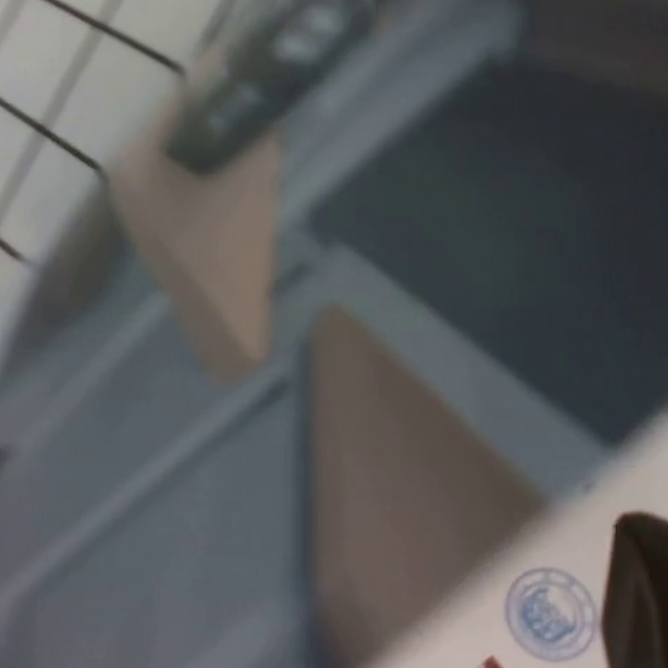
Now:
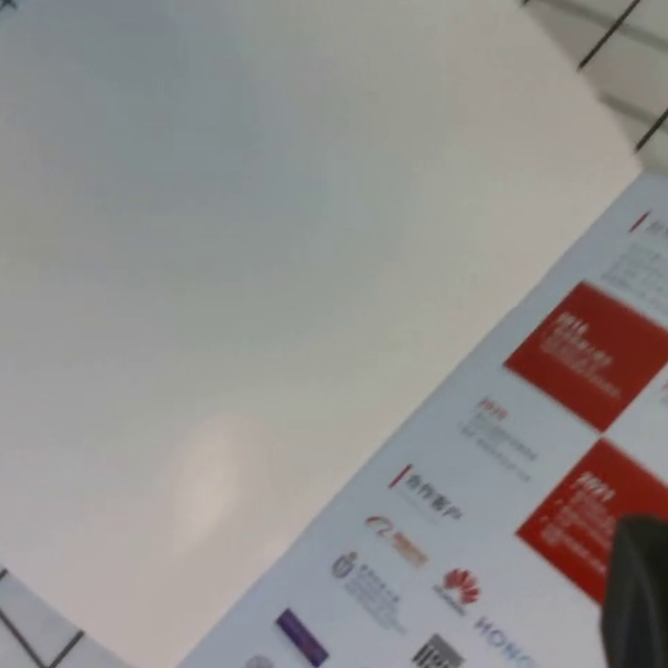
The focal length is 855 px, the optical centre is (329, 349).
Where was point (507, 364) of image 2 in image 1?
out of view
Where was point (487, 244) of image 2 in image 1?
out of view
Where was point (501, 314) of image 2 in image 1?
out of view
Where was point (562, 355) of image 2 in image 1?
out of view
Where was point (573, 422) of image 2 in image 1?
out of view
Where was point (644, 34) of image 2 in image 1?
out of view
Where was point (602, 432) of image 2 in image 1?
out of view
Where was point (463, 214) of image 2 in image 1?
out of view
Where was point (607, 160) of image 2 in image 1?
out of view
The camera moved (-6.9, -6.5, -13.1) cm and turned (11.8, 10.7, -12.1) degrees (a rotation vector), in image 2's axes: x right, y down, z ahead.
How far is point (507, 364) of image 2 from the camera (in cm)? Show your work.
Same point in image 1: out of view, so can't triangulate
Depth by eye: about 35.0 cm
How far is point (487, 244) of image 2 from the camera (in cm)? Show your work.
Same point in image 1: out of view, so can't triangulate
Depth by eye: about 36.9 cm
